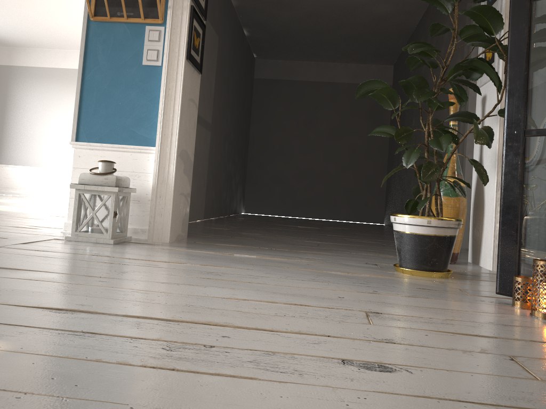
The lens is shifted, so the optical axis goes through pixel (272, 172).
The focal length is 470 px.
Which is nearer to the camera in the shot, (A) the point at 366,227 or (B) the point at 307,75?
(A) the point at 366,227

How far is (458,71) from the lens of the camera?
7.85 feet

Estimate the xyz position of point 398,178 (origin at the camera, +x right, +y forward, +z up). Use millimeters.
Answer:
(2004, 7562, -94)

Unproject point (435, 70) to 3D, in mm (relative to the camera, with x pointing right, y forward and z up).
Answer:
(1911, 5551, 1199)

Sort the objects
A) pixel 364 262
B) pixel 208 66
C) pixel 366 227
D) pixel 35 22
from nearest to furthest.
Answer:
1. pixel 364 262
2. pixel 208 66
3. pixel 366 227
4. pixel 35 22

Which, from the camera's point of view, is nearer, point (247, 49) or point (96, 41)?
point (96, 41)

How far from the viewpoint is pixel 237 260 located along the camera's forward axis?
2382 millimetres

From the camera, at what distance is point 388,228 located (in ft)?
23.5

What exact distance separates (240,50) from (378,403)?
7.11 meters

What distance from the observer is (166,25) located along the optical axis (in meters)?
3.01

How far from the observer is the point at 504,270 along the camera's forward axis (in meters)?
1.88

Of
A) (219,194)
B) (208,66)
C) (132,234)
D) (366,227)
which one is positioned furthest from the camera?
(366,227)

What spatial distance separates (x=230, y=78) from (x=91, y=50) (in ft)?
12.5

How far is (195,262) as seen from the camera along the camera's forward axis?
7.21ft

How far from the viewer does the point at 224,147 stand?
6736 millimetres

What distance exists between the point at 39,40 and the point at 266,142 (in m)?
4.76

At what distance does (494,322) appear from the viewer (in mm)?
1449

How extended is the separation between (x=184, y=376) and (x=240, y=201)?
304 inches

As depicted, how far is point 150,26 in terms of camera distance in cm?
306

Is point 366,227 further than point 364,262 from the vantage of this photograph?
Yes

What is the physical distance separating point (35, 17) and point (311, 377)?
334 inches

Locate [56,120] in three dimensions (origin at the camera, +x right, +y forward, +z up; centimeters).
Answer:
(-432, 943, 103)

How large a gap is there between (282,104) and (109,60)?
6.12 meters
